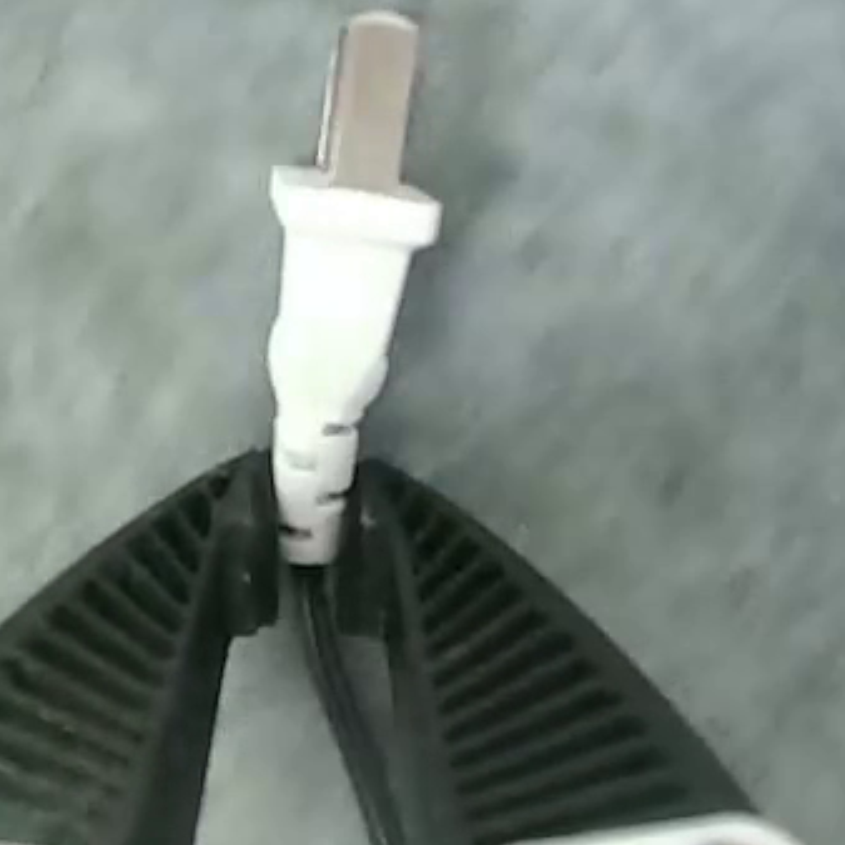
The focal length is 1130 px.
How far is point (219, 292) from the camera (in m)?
0.128
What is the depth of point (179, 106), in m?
0.129
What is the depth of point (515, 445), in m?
0.127
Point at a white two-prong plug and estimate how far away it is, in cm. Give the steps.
Pixel: (332, 292)
Endpoints: (348, 489), (361, 12)
Size in the image = √((361 - 348)² + (489 - 12)²) = 477 px
Physical size ≈ 4.9 cm
Depth = focal length · physical size / size in the image = 1130 · 4.9 / 477 = 11.6 cm
